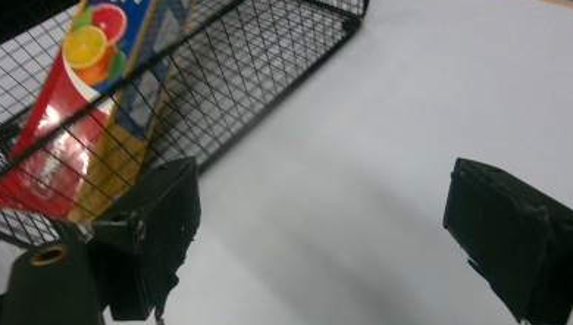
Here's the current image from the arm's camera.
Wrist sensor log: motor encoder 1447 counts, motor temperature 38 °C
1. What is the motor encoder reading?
1447 counts
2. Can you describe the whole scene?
A plain white surface fills most of the view, with a dark gripper finger reaching in from each side. At the upper left is a black wire mesh basket holding colorful packaging in red, yellow and blue, with pictures of citrus fruit on it. Nothing is between the gripper's fingers.
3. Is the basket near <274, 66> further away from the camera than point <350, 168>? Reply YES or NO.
YES
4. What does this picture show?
A robot gripper's two dark fingers are held over a white surface, beside a black wire mesh basket with colorful packaging in it.
